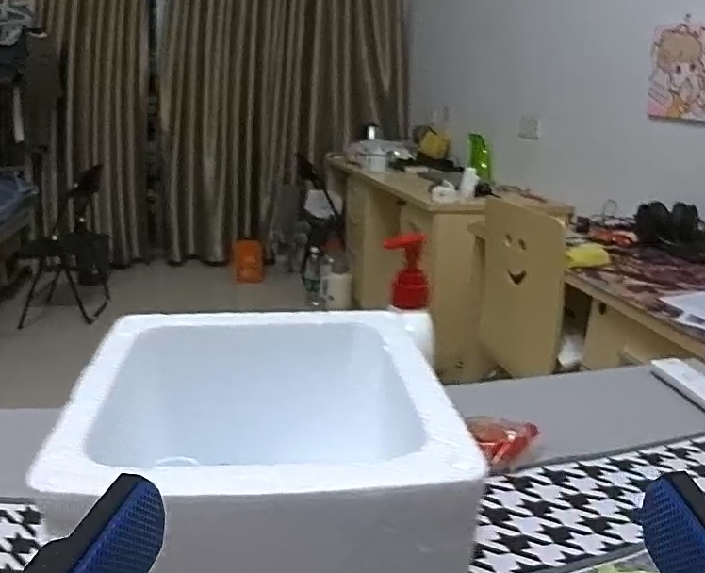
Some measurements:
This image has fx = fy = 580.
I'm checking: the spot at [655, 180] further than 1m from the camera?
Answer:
Yes
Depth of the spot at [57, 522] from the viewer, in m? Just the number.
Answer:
0.18
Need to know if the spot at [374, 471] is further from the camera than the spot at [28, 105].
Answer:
No
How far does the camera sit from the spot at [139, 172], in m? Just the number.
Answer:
3.62
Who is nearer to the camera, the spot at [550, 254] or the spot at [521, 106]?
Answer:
spot at [550, 254]
